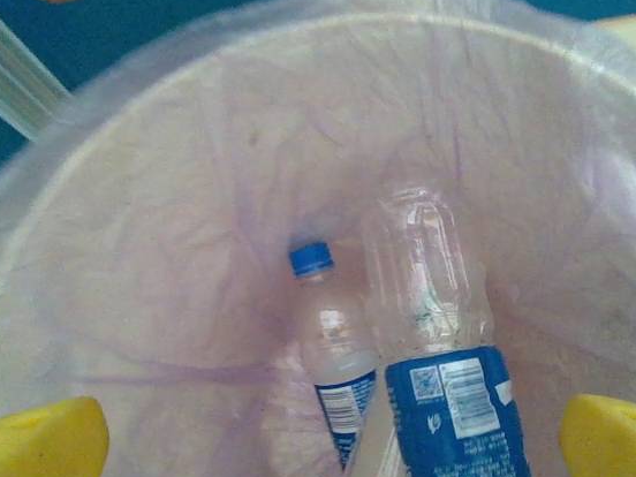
Relative to the camera, the spot at (237, 249) sits at a depth of 28 cm.
The spot at (625, 462) lies at a distance from the spot at (542, 383) of about 24 cm.
The spot at (118, 163) sits 20 cm from the camera.
Of the spot at (107, 99) and the spot at (542, 383), the camera is closer to the spot at (107, 99).
The spot at (118, 163) lies at a distance from the spot at (217, 270) of about 10 cm.
The spot at (217, 270) and the spot at (625, 462) differ in depth, and the closer of them is the spot at (625, 462).
From the viewpoint of this photo, the spot at (436, 231) is 25 cm away.
